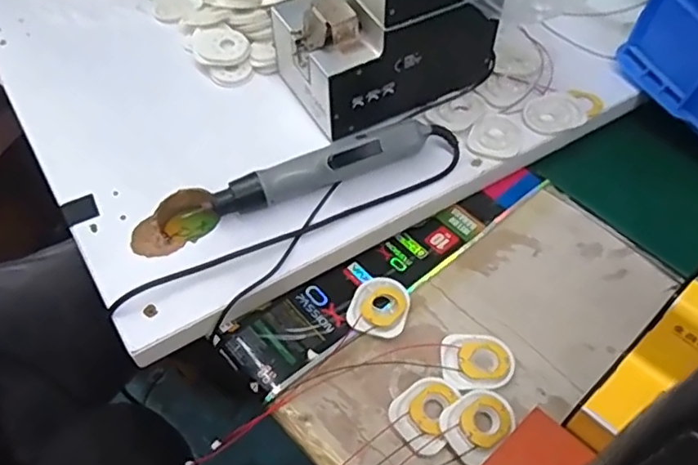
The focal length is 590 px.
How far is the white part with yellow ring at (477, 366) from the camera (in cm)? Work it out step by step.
Edge pixels: (440, 361), (515, 361)
True size across the view: about 6.2 cm
Size in the image = 515 - 440 = 75 px
Depth = focal length * true size / size in the image = 590 * 6.2 / 75 = 48.8 cm
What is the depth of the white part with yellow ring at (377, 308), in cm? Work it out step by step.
Edge pixels: (347, 308), (410, 308)
True size across the view: about 5.4 cm
Size in the image = 410 - 347 = 63 px
Depth = focal length * true size / size in the image = 590 * 5.4 / 63 = 50.6 cm
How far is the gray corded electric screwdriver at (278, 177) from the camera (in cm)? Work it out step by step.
Edge pixels: (160, 221), (429, 132)
True size across the view: about 26.0 cm
Size in the image = sqrt((429 - 160)^2 + (221 - 132)^2) = 283 px
Depth = focal length * true size / size in the image = 590 * 26.0 / 283 = 54.2 cm
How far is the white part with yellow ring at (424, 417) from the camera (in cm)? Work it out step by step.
Edge pixels: (402, 439), (458, 391)
True size across the view: about 5.7 cm
Size in the image = sqrt((458 - 402)^2 + (439 - 391)^2) = 74 px
Depth = focal length * true size / size in the image = 590 * 5.7 / 74 = 45.4 cm
